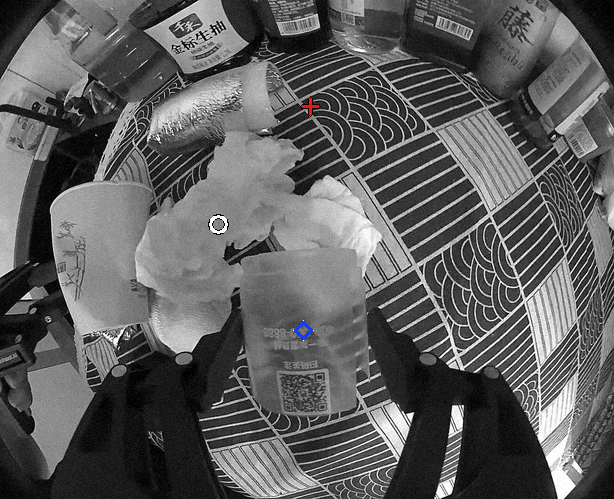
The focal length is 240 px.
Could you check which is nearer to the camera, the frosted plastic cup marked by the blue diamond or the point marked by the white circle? frosted plastic cup marked by the blue diamond
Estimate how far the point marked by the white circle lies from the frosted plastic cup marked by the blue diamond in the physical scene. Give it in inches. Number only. 2.6
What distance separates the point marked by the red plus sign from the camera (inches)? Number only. 6.1
